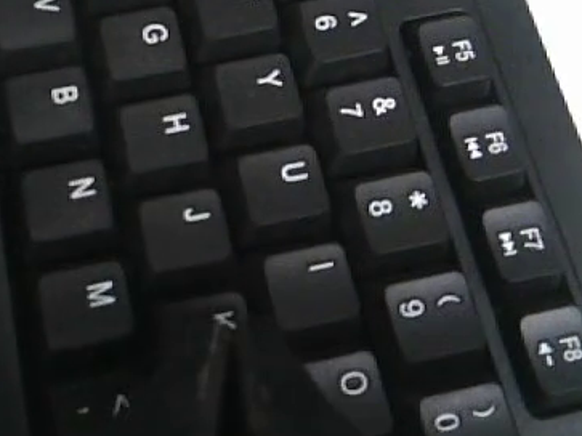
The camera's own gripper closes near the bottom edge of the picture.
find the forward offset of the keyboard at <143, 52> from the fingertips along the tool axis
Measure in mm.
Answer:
About 46 mm along the axis.
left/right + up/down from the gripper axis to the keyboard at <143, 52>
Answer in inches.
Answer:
You'd move 0.6 in left and 1.9 in up.
